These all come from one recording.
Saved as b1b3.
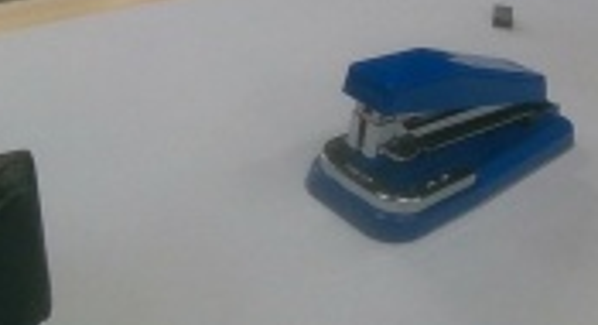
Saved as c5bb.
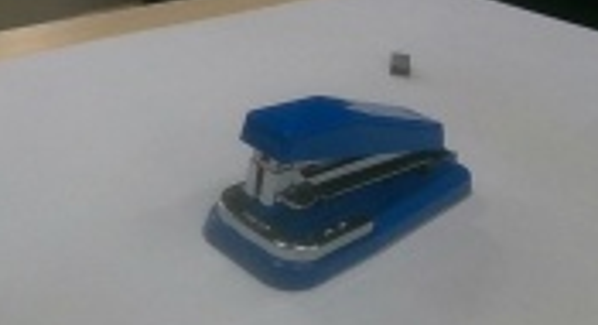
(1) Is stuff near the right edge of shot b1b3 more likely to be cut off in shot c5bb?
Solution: no
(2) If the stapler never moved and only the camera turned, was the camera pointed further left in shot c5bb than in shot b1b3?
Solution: no
